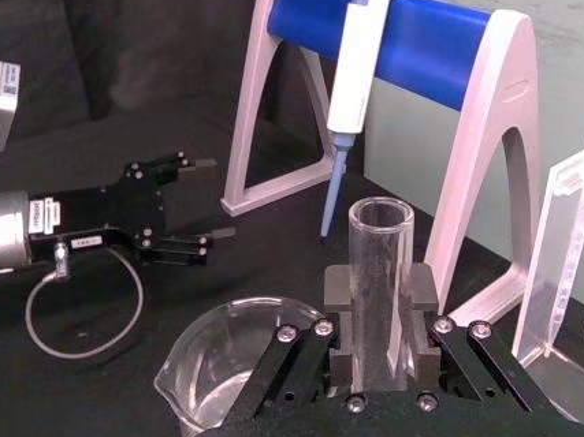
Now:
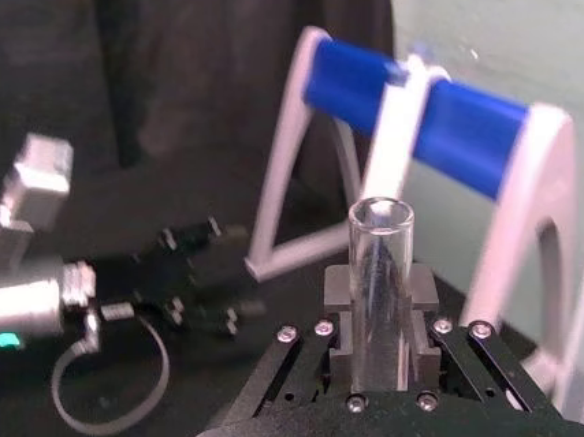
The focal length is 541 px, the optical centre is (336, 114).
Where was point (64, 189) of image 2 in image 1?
[13, 108]
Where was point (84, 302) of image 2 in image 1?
[51, 234]
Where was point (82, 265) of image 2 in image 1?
[49, 200]
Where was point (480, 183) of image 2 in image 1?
[445, 98]
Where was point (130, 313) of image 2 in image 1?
[98, 243]
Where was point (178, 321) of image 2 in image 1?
[147, 246]
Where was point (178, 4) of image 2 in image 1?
out of view
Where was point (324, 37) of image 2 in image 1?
out of view
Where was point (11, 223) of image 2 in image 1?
out of view
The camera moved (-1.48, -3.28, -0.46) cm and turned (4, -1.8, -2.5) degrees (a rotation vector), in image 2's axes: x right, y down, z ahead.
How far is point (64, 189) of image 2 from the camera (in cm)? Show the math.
Match in image 1: (13, 108)
Lens distortion: small
Corrected for the turn = (13, 108) rotated by (-4, 1.8, 2.5) degrees = (35, 132)
Disparity in y = 132 − 189 = -57 px
Pixels from centre = 132 − 114 = 18 px
Depth = (focal length × move down − pixels from centre × move ahead) / disparity = (541 × (-3.28) − 18 × (-0.46)) / (-57) = (-1774.48 − (-8.28)) / (-57) = -1766.2 / (-57) = 31.0 cm
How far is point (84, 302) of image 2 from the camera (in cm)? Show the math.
Match in image 1: (51, 234)
Lens distortion: small
Corrected for the turn = (51, 234) rotated by (-4, 1.8, 2.5) degrees = (62, 260)
Disparity in y = 260 − 302 = -42 px
Pixels from centre = 260 − 114 = 146 px
Depth = (focal length × move down − pixels from centre × move ahead) / disparity = (541 × (-3.28) − 146 × (-0.46)) / (-42) = (-1774.48 − (-67.16)) / (-42) = -1707.32 / (-42) = 40.7 cm
